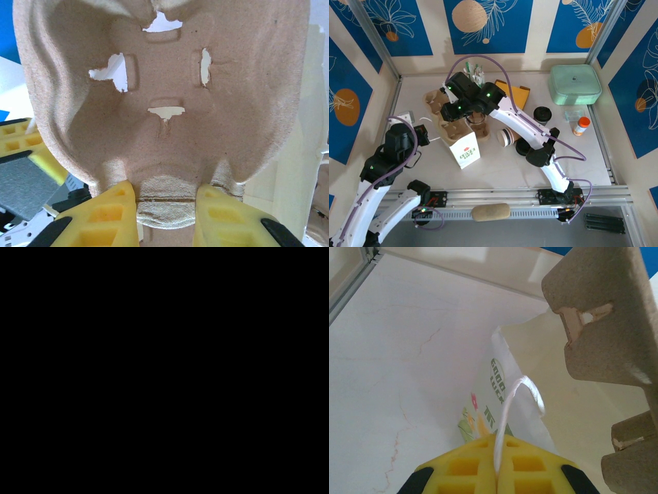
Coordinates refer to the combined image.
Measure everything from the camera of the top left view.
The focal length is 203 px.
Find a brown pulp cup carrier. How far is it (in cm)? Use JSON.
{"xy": [164, 92], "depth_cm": 10.8}
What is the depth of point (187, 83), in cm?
10.6
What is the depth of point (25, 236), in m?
0.307
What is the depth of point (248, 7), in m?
0.076
